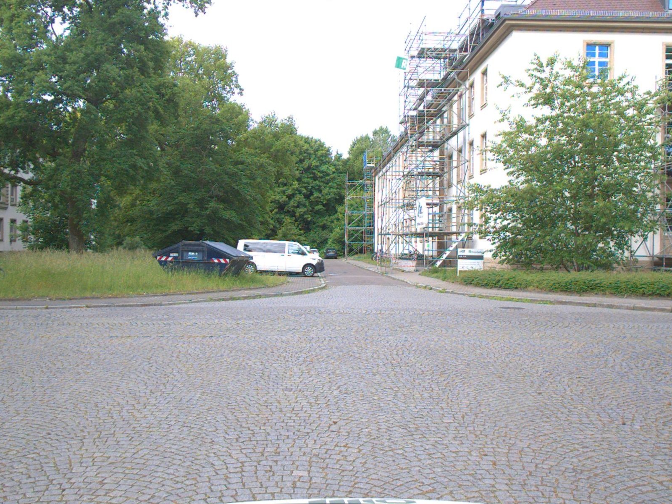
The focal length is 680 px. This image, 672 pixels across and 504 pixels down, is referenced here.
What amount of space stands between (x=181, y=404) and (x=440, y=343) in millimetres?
5202

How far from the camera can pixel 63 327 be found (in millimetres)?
12861

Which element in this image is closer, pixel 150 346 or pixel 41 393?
pixel 41 393

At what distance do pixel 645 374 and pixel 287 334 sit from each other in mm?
5821

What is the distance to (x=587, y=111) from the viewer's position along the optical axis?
91.5ft

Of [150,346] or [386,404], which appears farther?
[150,346]

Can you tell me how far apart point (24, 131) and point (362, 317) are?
3152 cm

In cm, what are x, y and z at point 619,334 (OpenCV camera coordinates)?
(528, 147, 1273)

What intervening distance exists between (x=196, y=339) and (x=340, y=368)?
344 cm

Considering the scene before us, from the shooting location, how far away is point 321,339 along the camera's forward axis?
36.4 ft

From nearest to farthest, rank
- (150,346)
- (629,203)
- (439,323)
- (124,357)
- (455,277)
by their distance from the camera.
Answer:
(124,357) < (150,346) < (439,323) < (629,203) < (455,277)

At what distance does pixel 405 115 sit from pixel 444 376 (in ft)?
137

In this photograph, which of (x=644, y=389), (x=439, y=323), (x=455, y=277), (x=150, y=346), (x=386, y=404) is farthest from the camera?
(x=455, y=277)

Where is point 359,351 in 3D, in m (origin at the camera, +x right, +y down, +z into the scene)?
(0.35, 1.39, 9.97)

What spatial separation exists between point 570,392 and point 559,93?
22398 mm

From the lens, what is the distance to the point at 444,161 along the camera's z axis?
48.9m

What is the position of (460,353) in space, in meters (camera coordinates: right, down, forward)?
(1.83, 1.43, 10.02)

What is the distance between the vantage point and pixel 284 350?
10088 millimetres

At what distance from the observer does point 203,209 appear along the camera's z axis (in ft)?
179

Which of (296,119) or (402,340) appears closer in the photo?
(402,340)

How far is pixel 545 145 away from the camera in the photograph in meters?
27.3

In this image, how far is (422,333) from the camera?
12.3 m

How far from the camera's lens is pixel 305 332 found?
40.5 ft
